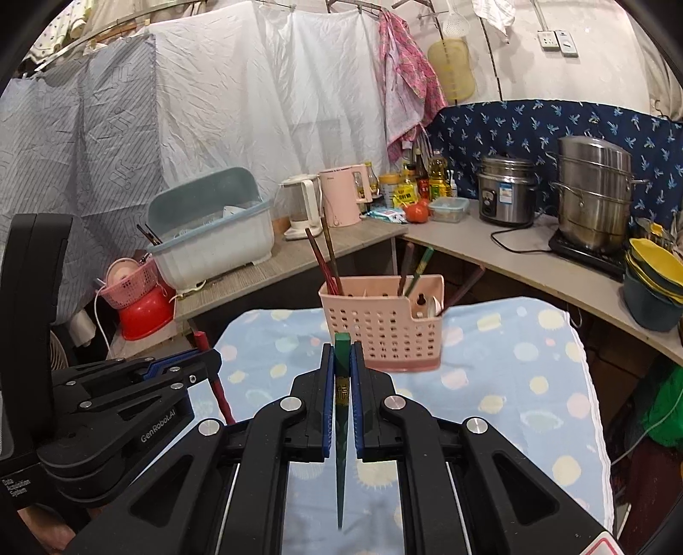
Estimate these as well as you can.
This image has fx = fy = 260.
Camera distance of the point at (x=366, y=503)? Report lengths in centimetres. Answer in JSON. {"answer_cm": 24.1}
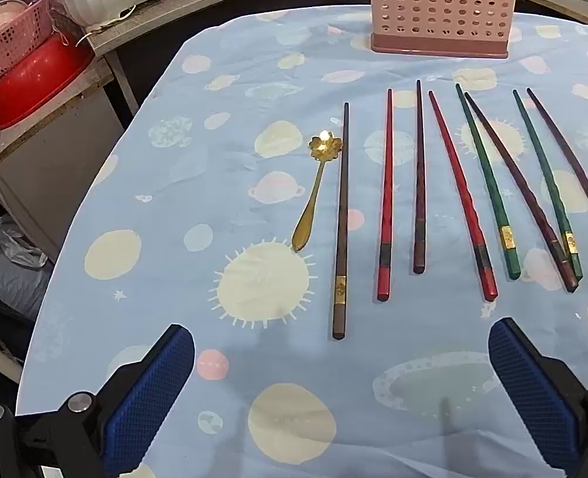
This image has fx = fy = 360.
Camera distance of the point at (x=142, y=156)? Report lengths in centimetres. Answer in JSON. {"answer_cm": 35.1}
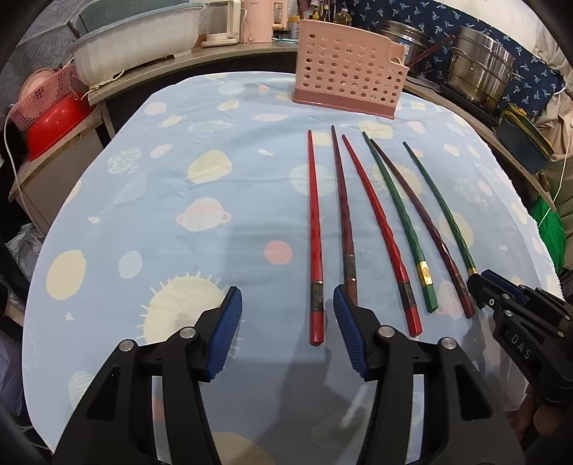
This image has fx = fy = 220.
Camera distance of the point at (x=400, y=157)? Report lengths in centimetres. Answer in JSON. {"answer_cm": 24.3}
